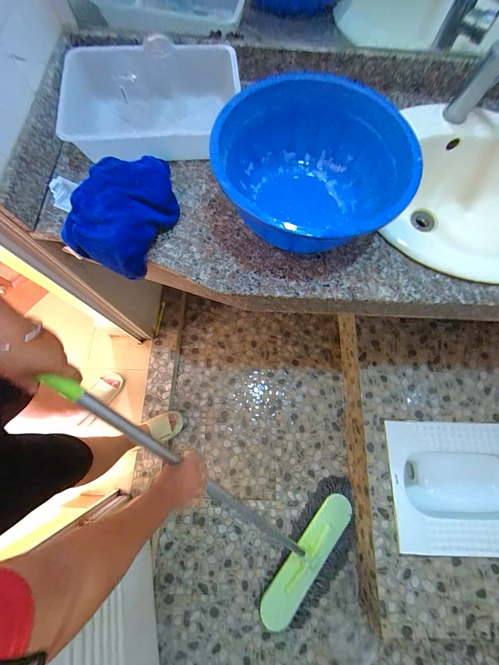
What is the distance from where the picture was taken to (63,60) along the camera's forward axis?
474 mm

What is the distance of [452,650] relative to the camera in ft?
2.79

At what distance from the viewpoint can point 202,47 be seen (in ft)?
1.60

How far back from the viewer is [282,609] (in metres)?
0.85

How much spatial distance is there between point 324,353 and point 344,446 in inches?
15.29

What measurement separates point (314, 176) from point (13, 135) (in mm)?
510

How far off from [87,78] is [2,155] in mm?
249

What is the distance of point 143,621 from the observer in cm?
76.4

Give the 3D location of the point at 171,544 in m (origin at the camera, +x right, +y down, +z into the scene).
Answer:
(-0.284, 0.771, 0.917)

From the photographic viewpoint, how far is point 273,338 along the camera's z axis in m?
1.13

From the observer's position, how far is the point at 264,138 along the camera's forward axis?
45.5 centimetres

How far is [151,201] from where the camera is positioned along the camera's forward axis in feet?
1.37

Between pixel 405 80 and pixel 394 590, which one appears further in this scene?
pixel 394 590

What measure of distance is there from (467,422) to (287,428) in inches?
25.84

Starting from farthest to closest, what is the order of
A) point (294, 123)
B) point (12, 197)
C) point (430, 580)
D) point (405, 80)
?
point (430, 580), point (405, 80), point (294, 123), point (12, 197)

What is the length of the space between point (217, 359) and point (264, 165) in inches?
30.58

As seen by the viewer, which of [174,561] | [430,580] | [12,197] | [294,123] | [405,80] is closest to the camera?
[12,197]

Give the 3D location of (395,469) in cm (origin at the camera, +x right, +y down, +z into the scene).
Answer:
(51.0, 47.8, 88.1)

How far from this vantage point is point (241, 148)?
1.441 feet

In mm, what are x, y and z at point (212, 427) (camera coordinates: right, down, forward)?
(-151, 389, 1036)

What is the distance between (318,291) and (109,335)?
93.6 cm

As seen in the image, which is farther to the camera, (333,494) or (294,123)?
(333,494)
